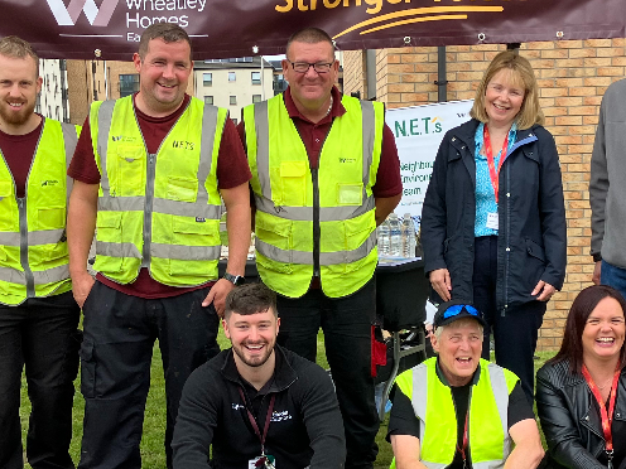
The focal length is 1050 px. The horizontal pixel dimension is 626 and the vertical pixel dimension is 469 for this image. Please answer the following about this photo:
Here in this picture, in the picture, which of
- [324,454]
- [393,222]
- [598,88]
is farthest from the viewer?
[598,88]

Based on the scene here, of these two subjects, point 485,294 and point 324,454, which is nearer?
point 324,454

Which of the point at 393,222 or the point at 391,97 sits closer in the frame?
the point at 393,222

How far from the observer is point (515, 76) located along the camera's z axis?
4.46 m

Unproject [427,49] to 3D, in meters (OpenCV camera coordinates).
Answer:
(0.87, -1.39, 7.97)

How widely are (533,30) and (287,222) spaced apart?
145 centimetres

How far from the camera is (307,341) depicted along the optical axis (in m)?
4.62

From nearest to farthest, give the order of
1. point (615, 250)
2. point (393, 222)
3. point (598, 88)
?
point (615, 250) < point (393, 222) < point (598, 88)

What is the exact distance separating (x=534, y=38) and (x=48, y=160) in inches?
87.4

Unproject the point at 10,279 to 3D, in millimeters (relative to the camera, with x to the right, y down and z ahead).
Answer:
(-1258, 191, 4435)

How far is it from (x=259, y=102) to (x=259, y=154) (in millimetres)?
265

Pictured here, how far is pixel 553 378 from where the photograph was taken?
418 cm

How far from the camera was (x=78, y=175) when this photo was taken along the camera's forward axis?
434cm

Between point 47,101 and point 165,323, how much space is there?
68.6m

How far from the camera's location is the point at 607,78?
795 centimetres

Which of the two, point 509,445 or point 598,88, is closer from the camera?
point 509,445

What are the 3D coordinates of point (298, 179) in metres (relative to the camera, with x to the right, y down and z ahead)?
(-0.06, -0.23, 4.50)

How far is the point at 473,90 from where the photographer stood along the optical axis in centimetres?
804

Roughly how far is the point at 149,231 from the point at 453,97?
4.37m

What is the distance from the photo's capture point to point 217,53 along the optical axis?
4907 millimetres

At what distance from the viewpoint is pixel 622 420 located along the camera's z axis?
4.08m

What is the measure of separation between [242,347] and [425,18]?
182 cm

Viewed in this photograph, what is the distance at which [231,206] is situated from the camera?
4.39 metres
